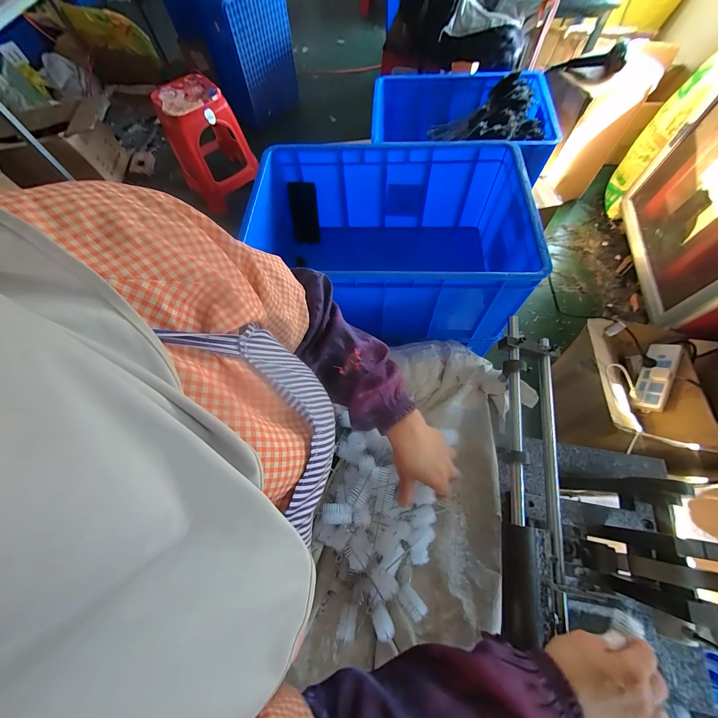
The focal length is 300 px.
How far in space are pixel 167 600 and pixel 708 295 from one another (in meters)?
1.428

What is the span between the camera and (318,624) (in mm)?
435

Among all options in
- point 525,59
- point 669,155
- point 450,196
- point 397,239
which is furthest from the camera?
point 525,59

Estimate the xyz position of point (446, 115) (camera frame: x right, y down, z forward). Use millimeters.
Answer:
(366, -1021, 1265)

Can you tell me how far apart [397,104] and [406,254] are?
79.4cm

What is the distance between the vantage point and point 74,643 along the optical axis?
0.110 metres

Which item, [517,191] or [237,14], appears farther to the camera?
[237,14]

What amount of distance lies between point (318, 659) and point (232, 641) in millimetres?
367

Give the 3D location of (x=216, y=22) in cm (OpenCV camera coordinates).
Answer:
(-78.8, -186.1, 167.0)

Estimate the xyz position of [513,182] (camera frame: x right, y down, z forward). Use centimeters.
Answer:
(36.7, -41.9, 71.8)

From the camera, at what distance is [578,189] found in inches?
59.64

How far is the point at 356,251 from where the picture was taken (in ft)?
3.327

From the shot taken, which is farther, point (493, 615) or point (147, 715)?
point (493, 615)

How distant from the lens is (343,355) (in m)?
0.369

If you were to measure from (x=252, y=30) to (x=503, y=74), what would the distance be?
5.217 feet

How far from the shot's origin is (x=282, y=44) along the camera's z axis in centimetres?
198.4

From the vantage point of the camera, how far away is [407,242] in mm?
972

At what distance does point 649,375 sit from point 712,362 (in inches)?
9.31

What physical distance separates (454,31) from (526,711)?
6.263ft

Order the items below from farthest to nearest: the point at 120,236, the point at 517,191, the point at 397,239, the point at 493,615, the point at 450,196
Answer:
the point at 397,239 > the point at 450,196 > the point at 517,191 > the point at 493,615 > the point at 120,236

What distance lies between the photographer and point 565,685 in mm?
261

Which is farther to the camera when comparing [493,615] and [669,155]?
[669,155]

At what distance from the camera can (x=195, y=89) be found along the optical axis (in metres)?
1.477
